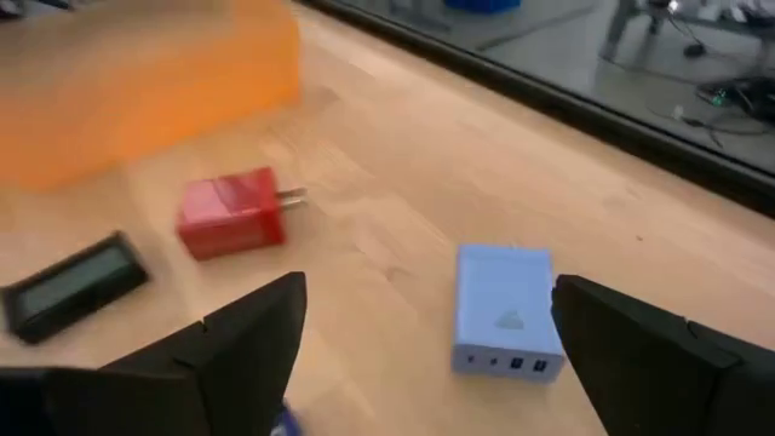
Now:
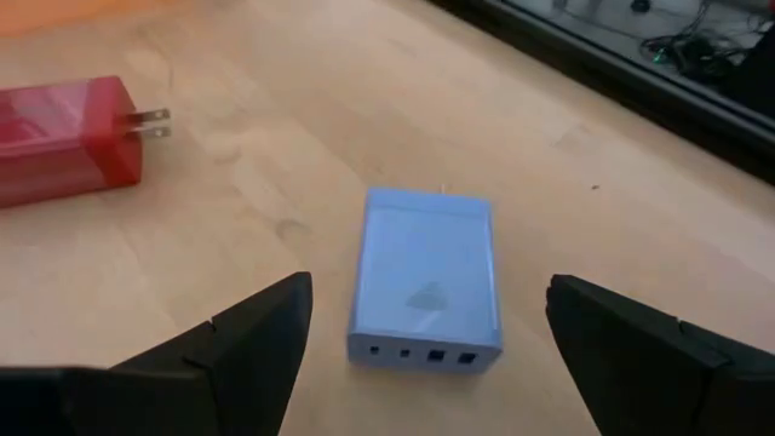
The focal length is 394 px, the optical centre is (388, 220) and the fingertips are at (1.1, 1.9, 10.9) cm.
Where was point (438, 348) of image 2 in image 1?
[518, 356]
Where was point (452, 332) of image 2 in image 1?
[528, 344]
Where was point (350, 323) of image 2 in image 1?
[452, 339]
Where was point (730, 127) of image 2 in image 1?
[762, 184]
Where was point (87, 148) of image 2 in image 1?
[259, 218]
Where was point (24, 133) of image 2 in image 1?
[222, 210]
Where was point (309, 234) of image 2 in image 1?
[413, 279]
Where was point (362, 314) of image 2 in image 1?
[462, 332]
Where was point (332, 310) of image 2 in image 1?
[437, 334]
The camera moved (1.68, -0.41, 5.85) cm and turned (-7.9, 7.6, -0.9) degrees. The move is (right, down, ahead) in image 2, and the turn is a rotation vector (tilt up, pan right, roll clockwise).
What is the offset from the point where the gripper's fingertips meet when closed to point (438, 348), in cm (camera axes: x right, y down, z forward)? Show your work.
Match in image 1: (518, 356)
Lens distortion: small
Without the rotation = (518, 356) rotated by (7.9, -7.6, 0.9) degrees = (457, 296)
Shift in y = 296 - 348 = -52 px
Pixels from centre = 296 - 220 = 76 px
Depth = (focal length · move down - pixels from centre · move ahead) / shift = (394 · (-0.41) - 76 · 5.85) / (-52) = (-161.54 - 444.6) / (-52) = -606.14 / (-52) = 11.7 cm
Right of the camera = (x - centre x) · depth / focal length = (438 - 388) · 11.7 / 394 = 1.5 cm
Down from the camera = (y - centre y) · depth / focal length = (348 - 220) · 11.7 / 394 = 3.8 cm
Offset = (right, down, depth) - fingertips = (1.5, 3.8, 11.7) - (1.1, 1.9, 10.9) = (0.4, 1.9, 0.8) cm
If I closed now, would that point be between the fingertips? no
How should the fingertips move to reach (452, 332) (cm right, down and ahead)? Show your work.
Match in image 1: (528, 344)
Lens distortion: small
Without the rotation = (528, 344) rotated by (7.9, -7.6, 0.9) degrees = (467, 285)
Shift in y = 285 - 332 = -47 px
Pixels from centre = 285 - 220 = 65 px
Depth = (focal length · move down - pixels from centre · move ahead) / shift = (394 · (-0.41) - 65 · 5.85) / (-47) = (-161.54 - 380.25) / (-47) = -541.79 / (-47) = 11.5 cm
Right of the camera = (x - centre x) · depth / focal length = (452 - 388) · 11.5 / 394 = 1.9 cm
Down from the camera = (y - centre y) · depth / focal length = (332 - 220) · 11.5 / 394 = 3.3 cm
Offset = (right, down, depth) - fingertips = (1.9, 3.3, 11.5) - (1.1, 1.9, 10.9) = (0.8, 1.4, 0.6) cm
If I closed now, would that point be between the fingertips? maybe
